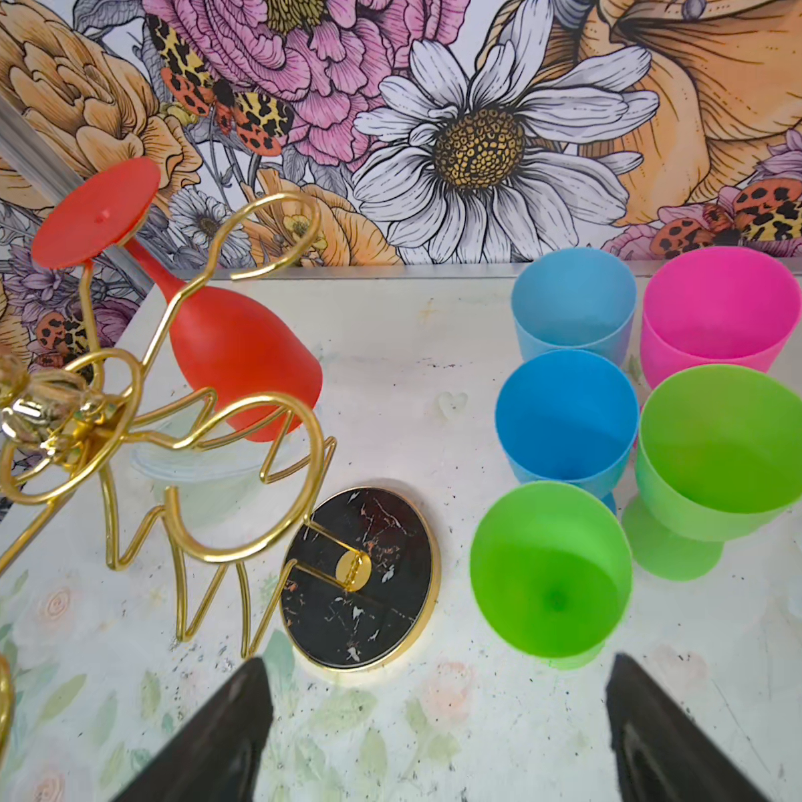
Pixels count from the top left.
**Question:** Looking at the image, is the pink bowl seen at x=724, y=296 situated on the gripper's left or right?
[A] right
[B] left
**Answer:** [A] right

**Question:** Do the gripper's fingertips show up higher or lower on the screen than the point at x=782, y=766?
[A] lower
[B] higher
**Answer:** [B] higher

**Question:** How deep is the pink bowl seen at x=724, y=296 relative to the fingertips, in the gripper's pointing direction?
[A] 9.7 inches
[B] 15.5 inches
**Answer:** [A] 9.7 inches

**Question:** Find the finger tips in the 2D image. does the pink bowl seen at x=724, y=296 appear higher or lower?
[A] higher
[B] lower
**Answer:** [A] higher

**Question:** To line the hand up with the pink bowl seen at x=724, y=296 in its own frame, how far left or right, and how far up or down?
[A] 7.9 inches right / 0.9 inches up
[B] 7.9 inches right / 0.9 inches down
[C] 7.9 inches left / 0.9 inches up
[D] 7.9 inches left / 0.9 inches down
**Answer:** [A] 7.9 inches right / 0.9 inches up

